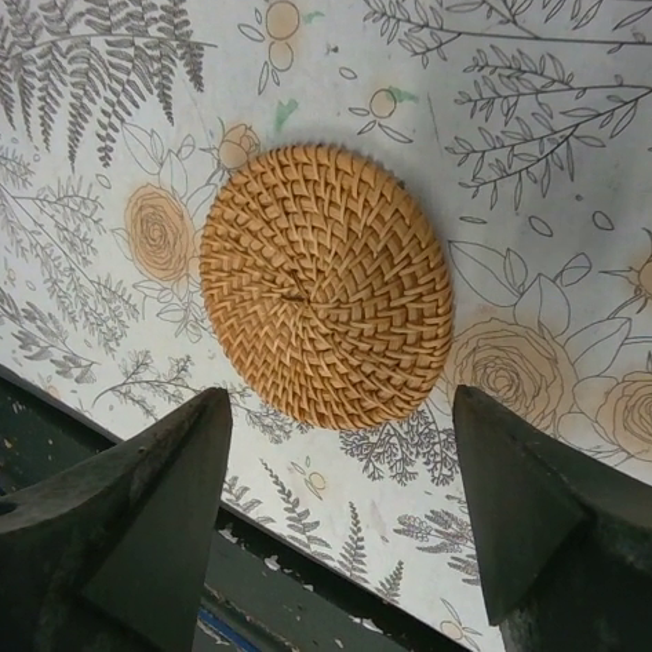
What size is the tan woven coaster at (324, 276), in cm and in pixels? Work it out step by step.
Actual size ≈ 9.5 cm
Opposite edges: (287, 147), (364, 427)
Apparent size = √((364 - 287)² + (427 - 147)²) = 290 px
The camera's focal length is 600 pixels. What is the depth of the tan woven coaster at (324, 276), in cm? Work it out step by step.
Depth = focal length · actual size / apparent size = 600 · 9.5 / 290 = 19.7 cm
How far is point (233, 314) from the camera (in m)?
0.221
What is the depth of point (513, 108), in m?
0.153
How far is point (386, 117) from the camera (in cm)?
17.2
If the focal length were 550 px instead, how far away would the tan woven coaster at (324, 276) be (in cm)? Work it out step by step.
Depth = focal length · actual size / apparent size = 550 · 9.5 / 290 = 18.0 cm
